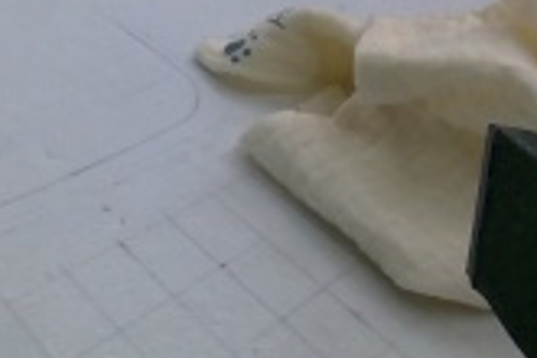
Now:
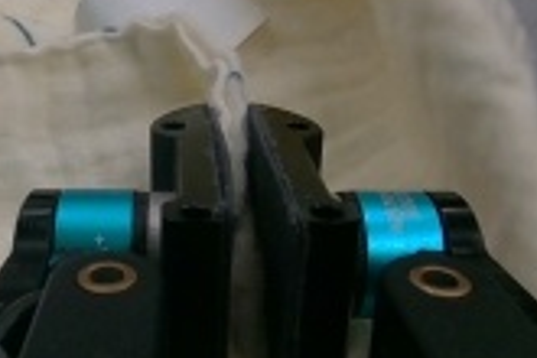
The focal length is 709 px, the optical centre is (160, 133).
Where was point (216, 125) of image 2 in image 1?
moved
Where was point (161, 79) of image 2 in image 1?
hidden
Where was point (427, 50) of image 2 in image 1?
out of view
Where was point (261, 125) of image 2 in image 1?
moved
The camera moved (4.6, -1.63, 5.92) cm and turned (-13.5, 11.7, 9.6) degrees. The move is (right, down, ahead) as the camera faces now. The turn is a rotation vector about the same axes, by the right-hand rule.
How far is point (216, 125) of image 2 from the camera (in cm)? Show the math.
Same point in image 1: it moved, so can't triangulate
Depth by eye ≈ 10.1 cm
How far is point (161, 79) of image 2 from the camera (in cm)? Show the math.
Same point in image 1: hidden, so can't triangulate
Depth by eye ≈ 12.7 cm
